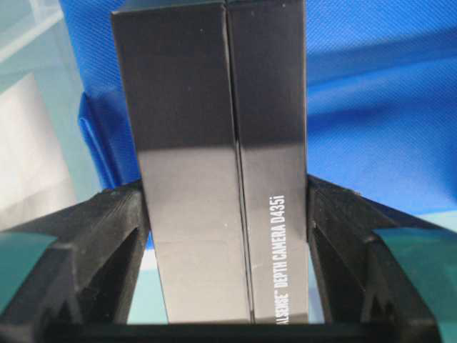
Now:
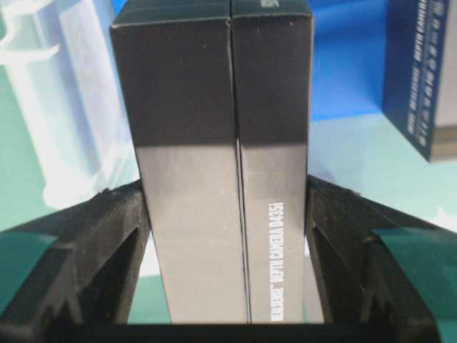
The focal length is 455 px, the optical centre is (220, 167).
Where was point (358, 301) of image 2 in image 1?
on the gripper
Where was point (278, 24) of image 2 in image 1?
moved
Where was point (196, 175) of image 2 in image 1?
moved
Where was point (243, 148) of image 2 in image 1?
moved
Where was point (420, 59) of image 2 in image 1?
out of view
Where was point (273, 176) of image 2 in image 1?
moved
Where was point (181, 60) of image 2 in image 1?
moved
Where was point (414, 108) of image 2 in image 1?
out of view
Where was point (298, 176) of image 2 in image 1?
moved
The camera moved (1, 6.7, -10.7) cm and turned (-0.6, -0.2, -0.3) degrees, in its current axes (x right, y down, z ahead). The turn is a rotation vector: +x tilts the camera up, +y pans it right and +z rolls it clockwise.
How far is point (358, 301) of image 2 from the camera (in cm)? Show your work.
In image 1: it moves with the camera, so can't triangulate
Estimated depth ≈ 12.4 cm
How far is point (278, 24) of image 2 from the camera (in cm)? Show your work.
In image 1: it moved, so can't triangulate
Estimated depth ≈ 11.6 cm
